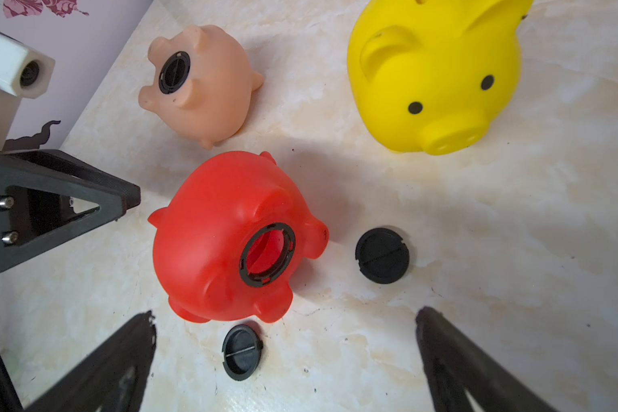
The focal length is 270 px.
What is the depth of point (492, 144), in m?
0.203
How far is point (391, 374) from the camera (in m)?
0.175
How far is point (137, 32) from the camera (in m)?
0.632
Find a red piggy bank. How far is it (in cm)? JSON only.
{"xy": [217, 229], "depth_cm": 15.5}
